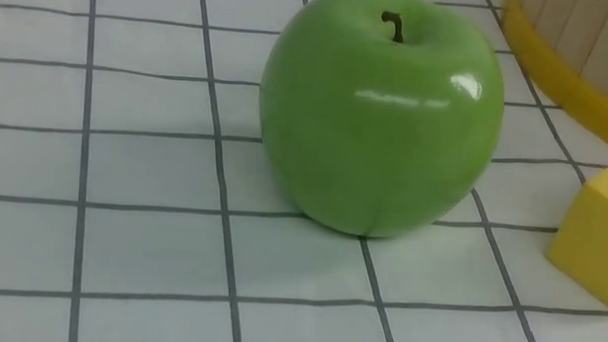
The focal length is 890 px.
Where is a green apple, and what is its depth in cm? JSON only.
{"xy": [382, 77], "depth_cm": 25.9}
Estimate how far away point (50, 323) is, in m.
0.26
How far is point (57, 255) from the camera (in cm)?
27.5
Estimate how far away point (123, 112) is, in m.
0.33
